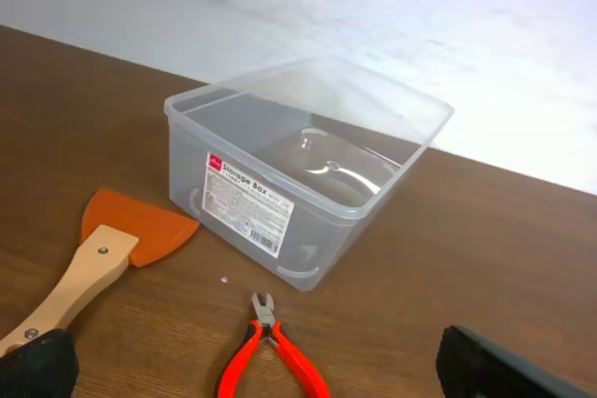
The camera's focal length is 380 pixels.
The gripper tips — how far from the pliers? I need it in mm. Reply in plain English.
The distance from the fingertips to the pliers is 186mm.

